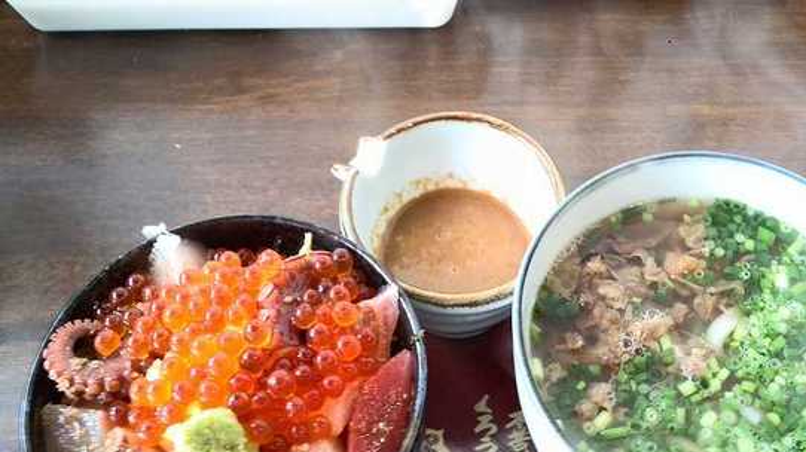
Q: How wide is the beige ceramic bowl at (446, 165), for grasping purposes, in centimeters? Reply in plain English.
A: The width across the beige ceramic bowl at (446, 165) works out to 9.7 cm.
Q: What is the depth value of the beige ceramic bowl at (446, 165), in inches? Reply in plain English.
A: The beige ceramic bowl at (446, 165) has a depth from the camera of 24.0 in.
